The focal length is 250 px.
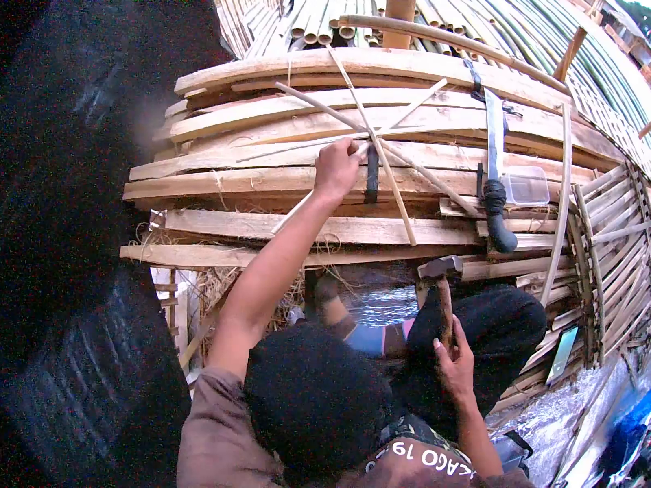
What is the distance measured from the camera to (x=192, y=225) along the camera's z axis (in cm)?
52.2

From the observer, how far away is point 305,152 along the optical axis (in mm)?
467

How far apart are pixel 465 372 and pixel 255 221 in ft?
1.613

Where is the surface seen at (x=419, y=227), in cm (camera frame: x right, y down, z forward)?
(18.0, -3.3, 45.8)

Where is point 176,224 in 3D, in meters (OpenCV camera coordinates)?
(-0.365, -0.045, 0.529)

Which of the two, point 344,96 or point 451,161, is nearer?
point 451,161

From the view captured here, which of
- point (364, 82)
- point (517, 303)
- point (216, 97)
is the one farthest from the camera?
point (216, 97)

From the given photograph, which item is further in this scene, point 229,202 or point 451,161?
point 229,202

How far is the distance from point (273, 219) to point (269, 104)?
25.0cm

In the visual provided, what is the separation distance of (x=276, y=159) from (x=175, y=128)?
30.3 centimetres

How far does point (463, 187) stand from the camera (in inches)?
16.83

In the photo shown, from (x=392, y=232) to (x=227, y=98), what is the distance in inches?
20.92

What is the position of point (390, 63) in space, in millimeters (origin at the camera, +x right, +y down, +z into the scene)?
(135, -409, 441)

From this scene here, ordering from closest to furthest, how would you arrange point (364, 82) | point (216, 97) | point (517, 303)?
point (517, 303)
point (364, 82)
point (216, 97)

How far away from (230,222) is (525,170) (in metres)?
0.629

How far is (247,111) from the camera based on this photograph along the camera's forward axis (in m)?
0.473

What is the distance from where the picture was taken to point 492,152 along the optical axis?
40.1 cm

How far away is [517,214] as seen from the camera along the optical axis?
38.2 cm

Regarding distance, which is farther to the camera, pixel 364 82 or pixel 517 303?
pixel 364 82

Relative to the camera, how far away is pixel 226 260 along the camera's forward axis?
524 millimetres

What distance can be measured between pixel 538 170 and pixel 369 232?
15.32 inches

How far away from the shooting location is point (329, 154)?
378mm

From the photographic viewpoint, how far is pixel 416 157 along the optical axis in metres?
0.436
